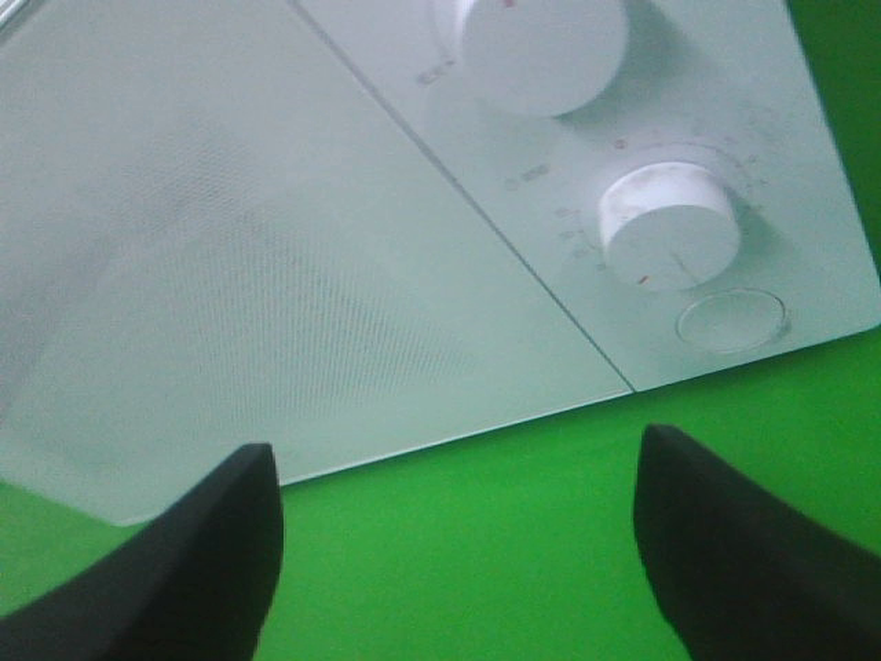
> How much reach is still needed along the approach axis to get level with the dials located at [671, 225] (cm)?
It's 8.1cm.
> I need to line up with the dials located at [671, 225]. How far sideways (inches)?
Looks like 2.5in to the right.
